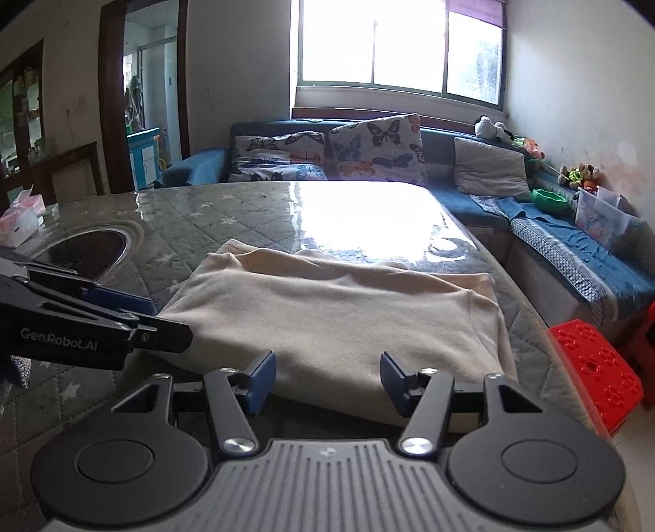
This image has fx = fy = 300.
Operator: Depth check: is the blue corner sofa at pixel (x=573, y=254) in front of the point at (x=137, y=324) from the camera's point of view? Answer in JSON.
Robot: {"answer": false}
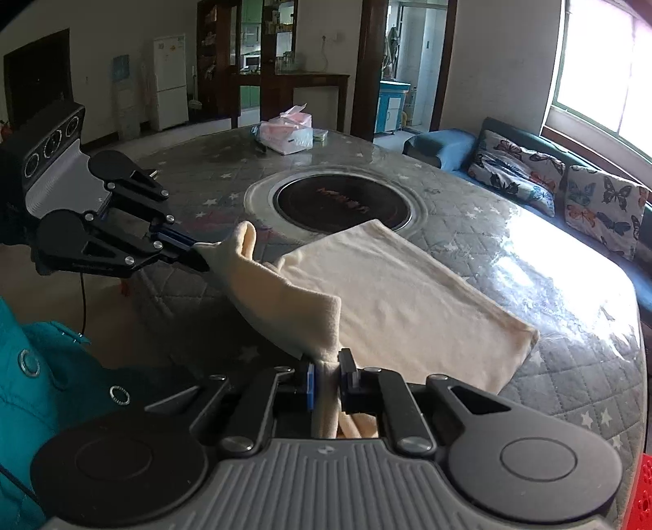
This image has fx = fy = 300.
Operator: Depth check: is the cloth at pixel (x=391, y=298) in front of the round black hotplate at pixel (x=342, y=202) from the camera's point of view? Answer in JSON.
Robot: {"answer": true}
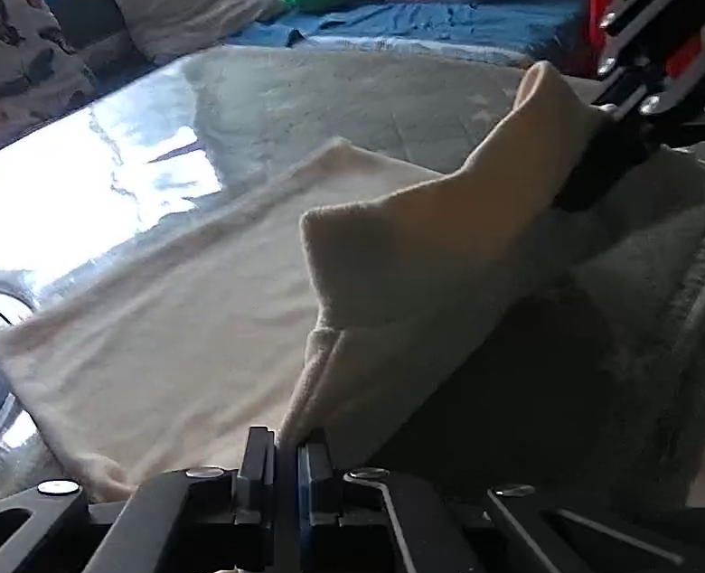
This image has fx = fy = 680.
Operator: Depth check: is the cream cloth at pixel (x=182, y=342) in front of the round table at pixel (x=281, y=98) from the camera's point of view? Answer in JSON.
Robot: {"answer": true}
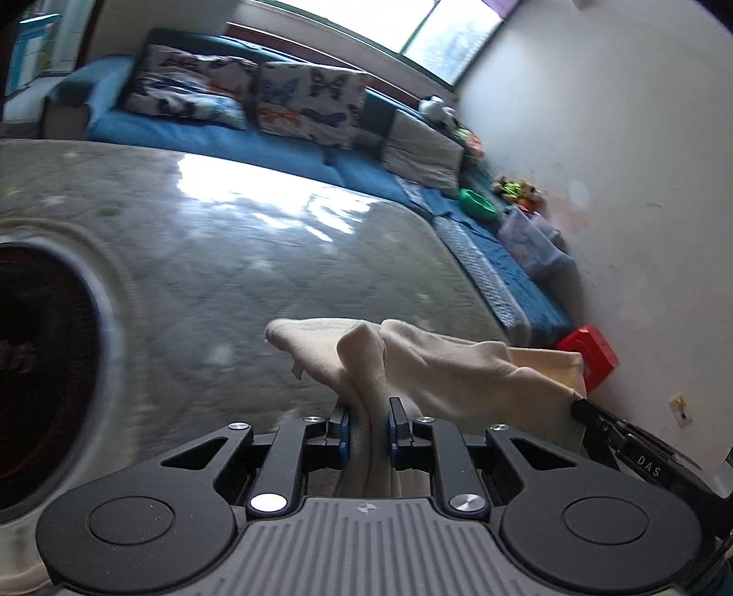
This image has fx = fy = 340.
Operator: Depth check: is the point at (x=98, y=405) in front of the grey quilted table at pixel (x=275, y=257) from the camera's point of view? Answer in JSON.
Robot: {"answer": true}
